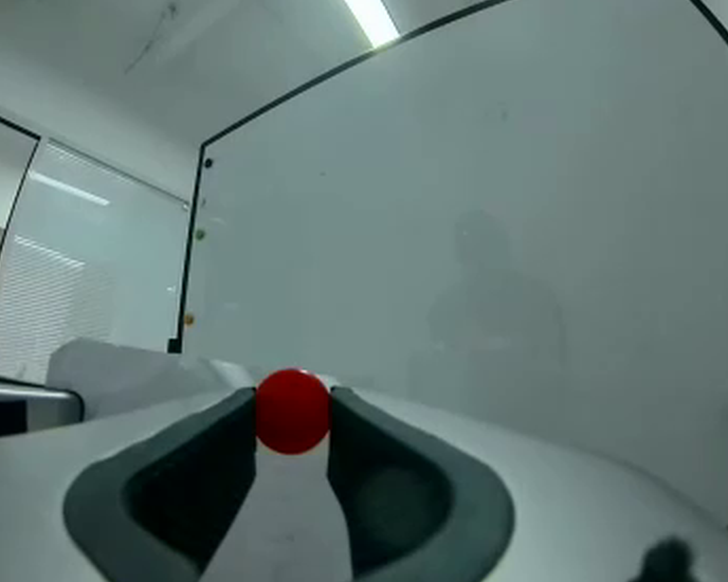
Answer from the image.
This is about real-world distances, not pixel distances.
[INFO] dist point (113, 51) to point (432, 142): 301 cm.
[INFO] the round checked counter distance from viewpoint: Round checked counter not visible.
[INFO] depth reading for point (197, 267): 69 cm.
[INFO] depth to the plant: Plant not visible.
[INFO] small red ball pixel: (290, 411)
